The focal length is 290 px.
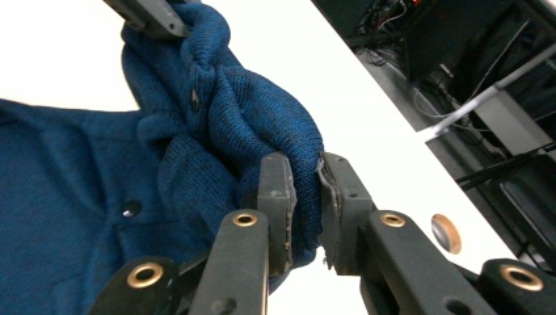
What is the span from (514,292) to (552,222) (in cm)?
115.2

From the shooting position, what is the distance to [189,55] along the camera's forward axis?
11.3cm

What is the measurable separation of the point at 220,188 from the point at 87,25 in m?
0.289

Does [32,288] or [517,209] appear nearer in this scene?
[32,288]

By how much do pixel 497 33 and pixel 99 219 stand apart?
82.50 inches

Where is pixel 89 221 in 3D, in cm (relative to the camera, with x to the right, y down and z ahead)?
(-12.8, 4.3, 19.2)

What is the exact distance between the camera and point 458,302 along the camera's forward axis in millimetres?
46

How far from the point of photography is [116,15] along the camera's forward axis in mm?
307

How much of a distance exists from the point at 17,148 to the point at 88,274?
10.5cm

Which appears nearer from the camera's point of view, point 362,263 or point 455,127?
point 362,263

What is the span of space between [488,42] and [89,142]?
2099 mm

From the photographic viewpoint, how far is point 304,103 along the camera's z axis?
14.00 inches

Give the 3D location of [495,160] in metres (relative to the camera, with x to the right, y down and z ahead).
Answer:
(1.421, 0.023, 1.847)

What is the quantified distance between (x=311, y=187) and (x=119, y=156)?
17.9 centimetres

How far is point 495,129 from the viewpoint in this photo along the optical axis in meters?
1.450

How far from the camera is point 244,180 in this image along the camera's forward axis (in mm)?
104

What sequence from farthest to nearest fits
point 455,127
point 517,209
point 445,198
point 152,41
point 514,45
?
point 455,127, point 514,45, point 517,209, point 445,198, point 152,41

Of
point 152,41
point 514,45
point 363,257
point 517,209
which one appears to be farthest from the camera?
point 514,45

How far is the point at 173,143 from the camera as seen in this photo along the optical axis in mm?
116

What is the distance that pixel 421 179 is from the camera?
14.74 inches

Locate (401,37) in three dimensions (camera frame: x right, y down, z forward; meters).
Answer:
(0.871, -0.839, 1.984)

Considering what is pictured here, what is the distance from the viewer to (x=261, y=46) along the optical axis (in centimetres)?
37.8

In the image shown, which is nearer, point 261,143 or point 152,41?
point 261,143
